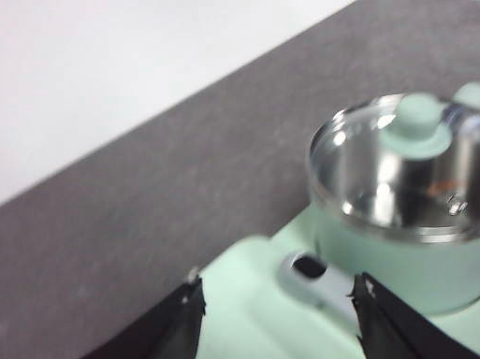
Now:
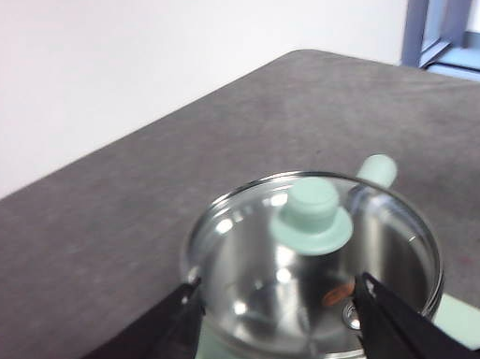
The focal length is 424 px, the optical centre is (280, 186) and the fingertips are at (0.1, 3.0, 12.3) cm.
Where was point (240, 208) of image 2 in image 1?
[352, 124]
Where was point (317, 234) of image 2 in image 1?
[421, 141]
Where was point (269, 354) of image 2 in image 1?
[381, 228]
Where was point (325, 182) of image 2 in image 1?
[429, 99]
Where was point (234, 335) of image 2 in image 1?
[350, 214]
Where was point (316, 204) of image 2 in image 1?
[423, 115]
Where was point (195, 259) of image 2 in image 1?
[317, 160]
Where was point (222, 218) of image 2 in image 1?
[338, 130]
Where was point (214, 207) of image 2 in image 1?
[333, 121]
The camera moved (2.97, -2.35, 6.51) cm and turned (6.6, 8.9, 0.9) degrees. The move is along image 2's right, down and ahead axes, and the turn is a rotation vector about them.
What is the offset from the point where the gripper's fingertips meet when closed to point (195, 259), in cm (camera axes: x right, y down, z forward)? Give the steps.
In image 1: (317, 160)
Lens distortion: small
With the camera's turn undone = (317, 160) rotated by (-6.6, -8.9, -0.9) degrees = (251, 209)
Shift in x = 251 − 195 = 56 px
Pixels from centre = 251 − 280 = -29 px
Depth = (focal length × move right − pixels from centre × move ahead) ÷ shift = (424 × 2.97 − (-29) × 6.51) ÷ 56 = (1259.28 − (-188.79)) ÷ 56 = 1448.07 ÷ 56 = 25.9 cm
Right of the camera = (x − centre x) × depth ÷ focal length = (195 − 280) × 25.9 ÷ 424 = -5.2 cm
Down from the camera = (y − centre y) × depth ÷ focal length = (259 − 186) × 25.9 ÷ 424 = 4.5 cm
Offset = (right, down, depth) − fingertips = (-5.2, 4.5, 25.9) − (0.1, 3.0, 12.3) = (-5.3, 1.5, 13.6) cm
Between the fingers? no
